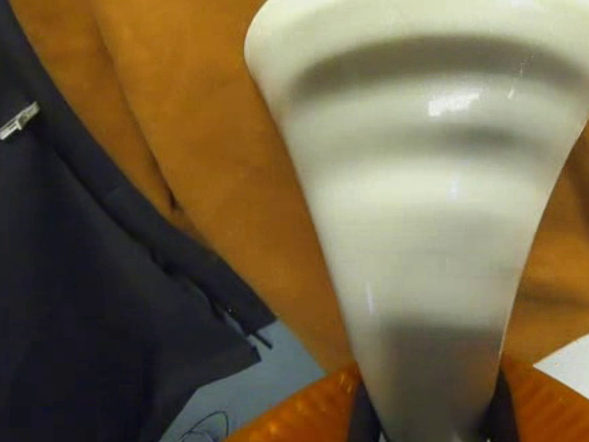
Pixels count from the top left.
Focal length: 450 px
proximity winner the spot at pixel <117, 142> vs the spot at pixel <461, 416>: spot at pixel <461, 416>
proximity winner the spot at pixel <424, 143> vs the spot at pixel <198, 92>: spot at pixel <424, 143>
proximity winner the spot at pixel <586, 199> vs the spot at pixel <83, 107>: spot at pixel <586, 199>
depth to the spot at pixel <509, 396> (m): 0.11
